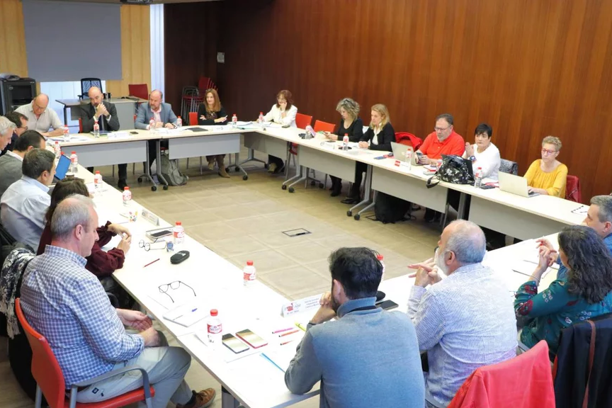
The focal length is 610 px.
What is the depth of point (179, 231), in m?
4.164
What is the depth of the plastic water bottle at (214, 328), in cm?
292.2
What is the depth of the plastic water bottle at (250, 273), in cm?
354.7
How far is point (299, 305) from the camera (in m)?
3.234
